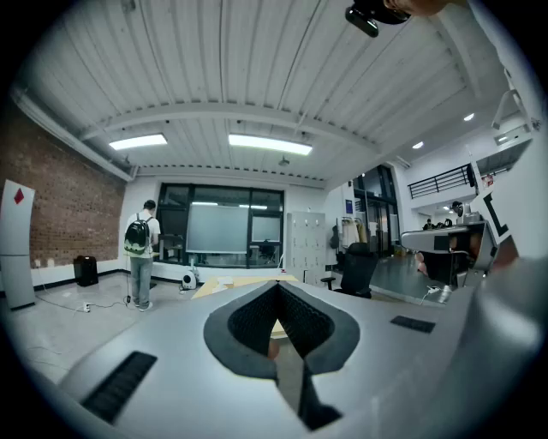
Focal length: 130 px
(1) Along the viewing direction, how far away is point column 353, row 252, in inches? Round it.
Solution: 62 in
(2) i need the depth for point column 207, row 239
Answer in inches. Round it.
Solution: 120 in
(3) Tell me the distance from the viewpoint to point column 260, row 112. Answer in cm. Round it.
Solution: 132 cm
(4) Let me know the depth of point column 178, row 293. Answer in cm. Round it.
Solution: 201 cm
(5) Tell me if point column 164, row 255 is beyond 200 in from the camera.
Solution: no
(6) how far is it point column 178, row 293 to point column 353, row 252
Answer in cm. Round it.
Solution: 320 cm
